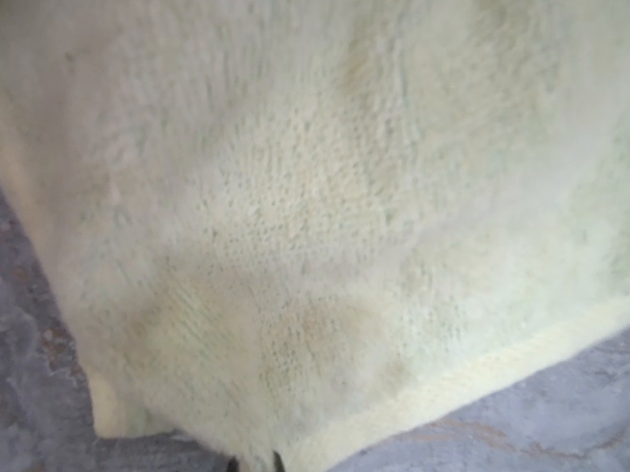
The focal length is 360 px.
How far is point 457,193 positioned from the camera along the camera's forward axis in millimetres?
84

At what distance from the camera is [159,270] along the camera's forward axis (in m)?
0.08

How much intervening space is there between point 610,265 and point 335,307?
3.30 inches

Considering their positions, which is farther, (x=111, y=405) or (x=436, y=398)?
(x=436, y=398)

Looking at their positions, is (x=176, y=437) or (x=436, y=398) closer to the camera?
(x=176, y=437)

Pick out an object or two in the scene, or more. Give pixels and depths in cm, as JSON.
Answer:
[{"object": "yellow towel", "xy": [307, 187], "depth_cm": 7.6}]

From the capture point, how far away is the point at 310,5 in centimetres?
6.7

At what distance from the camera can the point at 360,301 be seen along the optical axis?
93 mm

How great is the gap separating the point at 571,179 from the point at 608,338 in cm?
7.1

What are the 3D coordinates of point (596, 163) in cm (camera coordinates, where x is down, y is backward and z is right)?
(-1.5, -10.0, 6.5)

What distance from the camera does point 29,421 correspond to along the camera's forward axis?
0.241 feet

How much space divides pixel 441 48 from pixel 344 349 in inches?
2.54

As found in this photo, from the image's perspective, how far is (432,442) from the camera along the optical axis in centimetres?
11.8

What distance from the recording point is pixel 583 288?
0.395ft

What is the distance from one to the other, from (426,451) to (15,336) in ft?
0.40

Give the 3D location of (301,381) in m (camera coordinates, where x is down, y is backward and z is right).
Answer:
(0.035, -0.092, -0.004)

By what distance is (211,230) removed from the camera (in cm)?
7.7

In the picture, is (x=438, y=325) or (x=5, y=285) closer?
(x=5, y=285)
